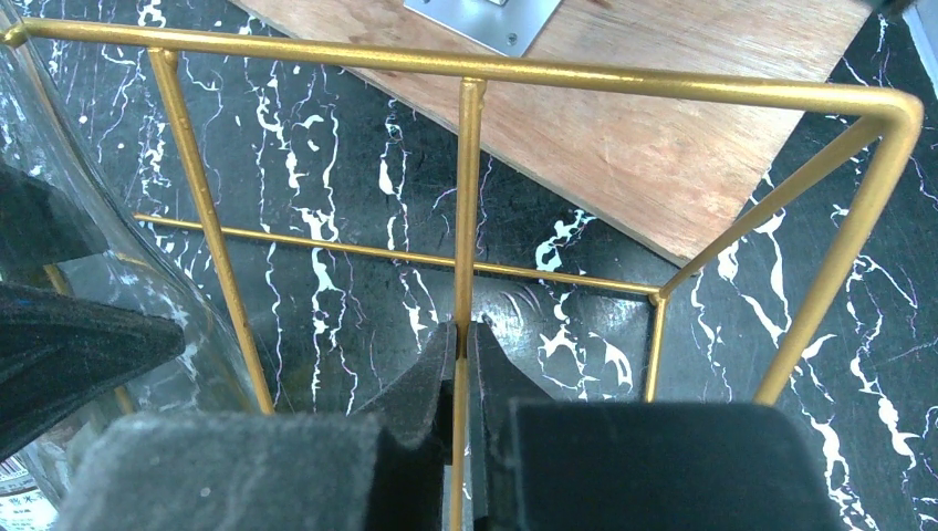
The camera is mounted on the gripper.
Depth-wise, along the approach, the brown wooden board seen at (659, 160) lies in front of the fingers by 15cm.
Laterally, the brown wooden board lies away from the gripper tips by 13cm right.
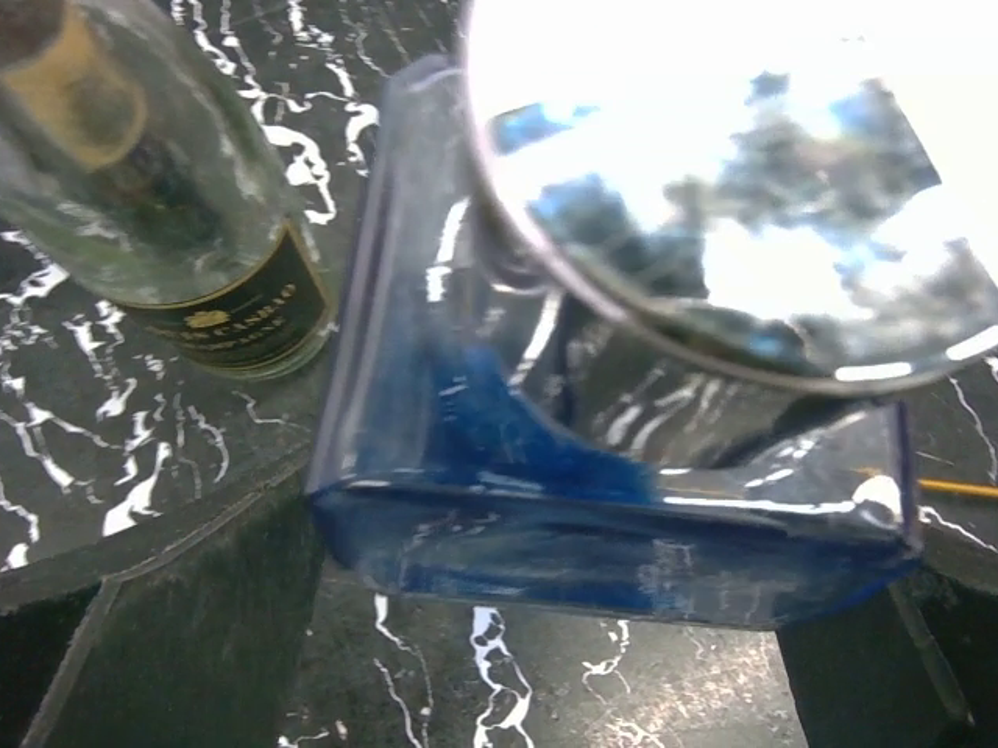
Depth-wise, along the approach, the bottle seen at (119, 159) lies in front of the fingers by 8cm.
Laterally, the bottle seen at (119, 159) lies away from the gripper tips by 11cm left.
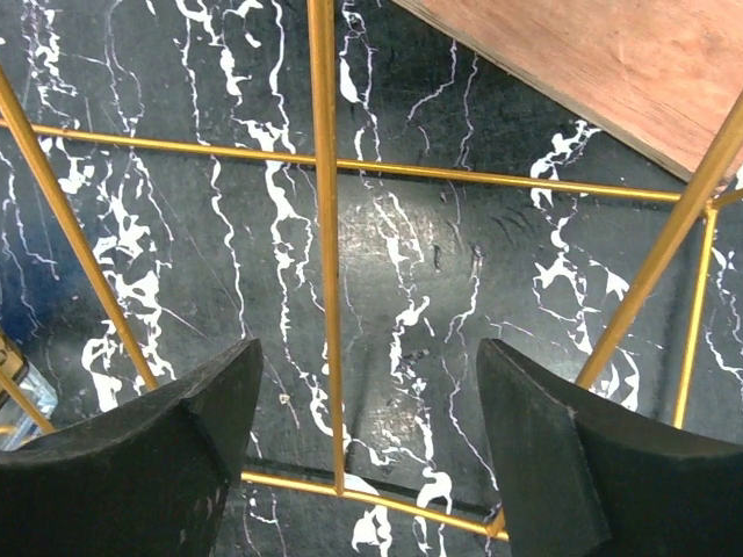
Depth-wise, along the approach, the brown wooden board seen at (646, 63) lies in front of the fingers by 17cm.
Laterally, the brown wooden board lies away from the gripper tips by 15cm right.
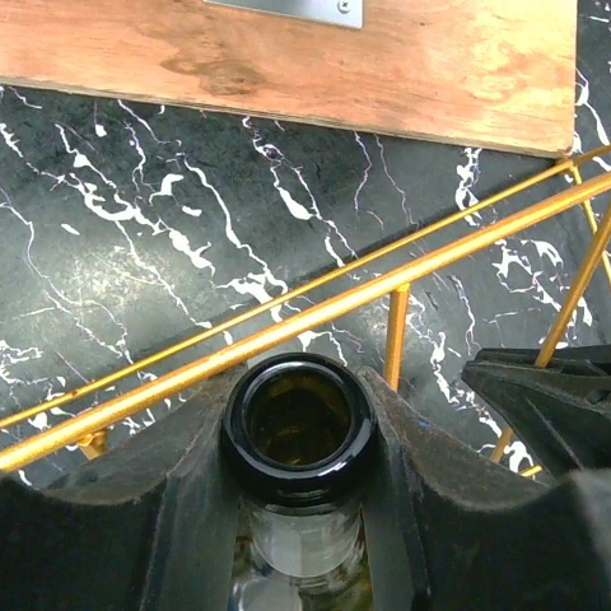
Depth-wise, along the approach, the brown wooden board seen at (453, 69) lies in front of the fingers by 28cm.
Laterally, the brown wooden board lies away from the gripper tips by 10cm right.
